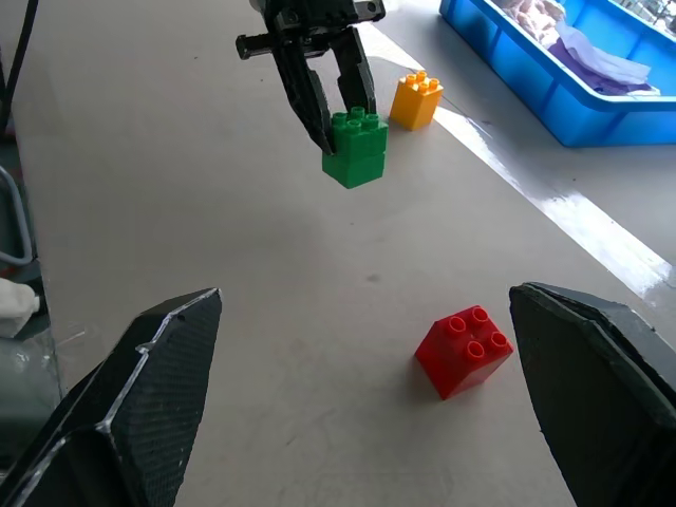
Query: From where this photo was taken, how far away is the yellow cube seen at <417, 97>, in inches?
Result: Around 13.9 inches
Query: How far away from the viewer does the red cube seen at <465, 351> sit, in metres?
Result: Around 0.200 metres
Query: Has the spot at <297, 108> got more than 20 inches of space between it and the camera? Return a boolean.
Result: False
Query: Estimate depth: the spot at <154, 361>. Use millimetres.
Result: Around 68 millimetres
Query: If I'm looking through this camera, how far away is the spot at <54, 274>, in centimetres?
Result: Around 23.6 centimetres
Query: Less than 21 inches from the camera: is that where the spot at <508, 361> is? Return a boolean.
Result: True
